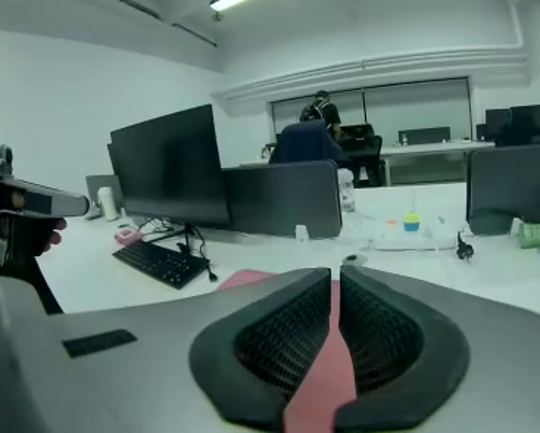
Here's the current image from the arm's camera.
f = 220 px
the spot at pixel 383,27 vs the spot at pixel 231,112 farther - The spot at pixel 231,112.
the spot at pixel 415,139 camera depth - 8 ft.
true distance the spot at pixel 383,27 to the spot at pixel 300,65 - 5 ft.
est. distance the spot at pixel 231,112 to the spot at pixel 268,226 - 13 ft.
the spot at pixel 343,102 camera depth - 10 ft.
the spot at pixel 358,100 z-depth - 10 ft.
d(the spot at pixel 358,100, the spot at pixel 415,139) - 4 ft.
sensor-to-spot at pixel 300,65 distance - 10 ft.
